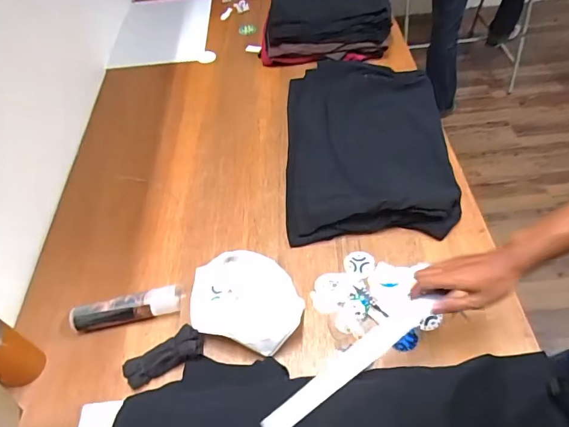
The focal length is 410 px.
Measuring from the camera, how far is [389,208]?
2.515ft

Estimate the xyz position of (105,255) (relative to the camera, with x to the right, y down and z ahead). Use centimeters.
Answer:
(-35.7, 8.4, 84.0)

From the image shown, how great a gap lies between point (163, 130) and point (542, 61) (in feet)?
7.804

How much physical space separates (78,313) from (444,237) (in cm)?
68.0

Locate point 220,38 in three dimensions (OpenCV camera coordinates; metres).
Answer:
(-0.195, -0.538, 1.273)

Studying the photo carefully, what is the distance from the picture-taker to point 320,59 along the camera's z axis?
1.168 meters

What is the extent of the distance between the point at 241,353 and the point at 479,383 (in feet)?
1.210

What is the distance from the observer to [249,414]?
1.778 feet

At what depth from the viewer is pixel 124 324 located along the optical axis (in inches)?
28.95

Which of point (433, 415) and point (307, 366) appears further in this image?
point (307, 366)

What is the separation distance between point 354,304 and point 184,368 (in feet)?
0.990

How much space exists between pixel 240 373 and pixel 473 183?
1561 mm

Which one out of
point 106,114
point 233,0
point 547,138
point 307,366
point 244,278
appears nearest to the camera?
point 307,366

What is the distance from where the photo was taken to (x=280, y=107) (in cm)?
105.9

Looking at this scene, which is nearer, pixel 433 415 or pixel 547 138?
pixel 433 415

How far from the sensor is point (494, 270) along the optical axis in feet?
1.766

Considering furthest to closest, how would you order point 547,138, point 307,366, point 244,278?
point 547,138 → point 244,278 → point 307,366

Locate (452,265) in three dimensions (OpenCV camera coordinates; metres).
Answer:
(0.240, 0.074, 0.572)

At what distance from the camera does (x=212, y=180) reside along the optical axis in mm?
950

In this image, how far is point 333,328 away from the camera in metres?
0.692

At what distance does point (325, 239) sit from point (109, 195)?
0.505 metres

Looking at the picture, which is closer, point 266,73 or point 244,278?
point 244,278

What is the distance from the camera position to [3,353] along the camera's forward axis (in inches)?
24.77
